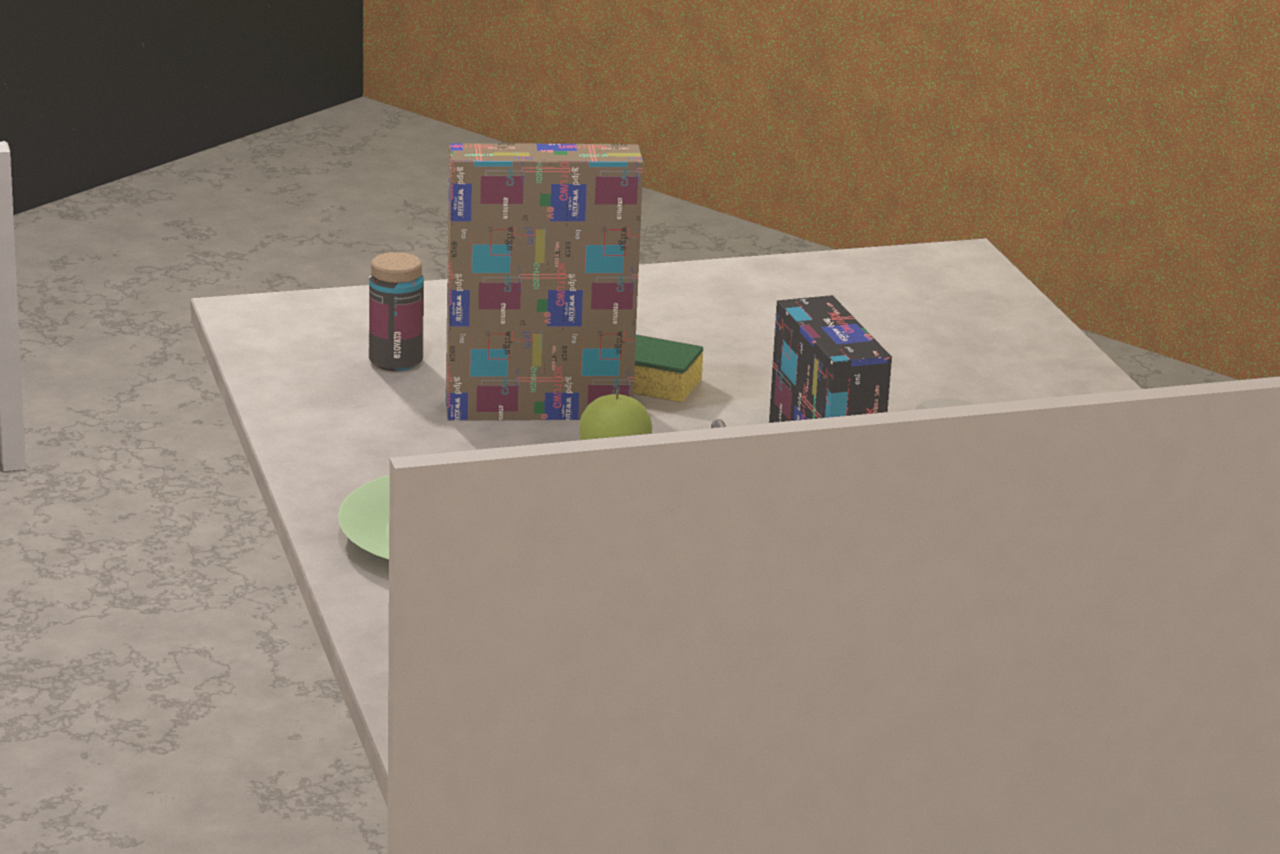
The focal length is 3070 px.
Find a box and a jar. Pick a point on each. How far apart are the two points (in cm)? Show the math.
Box: pixel (541, 278), depth ≈ 324.9 cm
Jar: pixel (396, 311), depth ≈ 338.3 cm
Offset in the image plane ≈ 16.7 cm
Depth offset = 338.3 - 324.9 = 13.4 cm
Distance = sqrt(offset in the image plane^2 + depth offset^2) = sqrt(16.7^2 + 13.4^2) = 21.4 cm
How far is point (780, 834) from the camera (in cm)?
271.4
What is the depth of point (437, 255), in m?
5.746
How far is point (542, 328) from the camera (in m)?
3.274
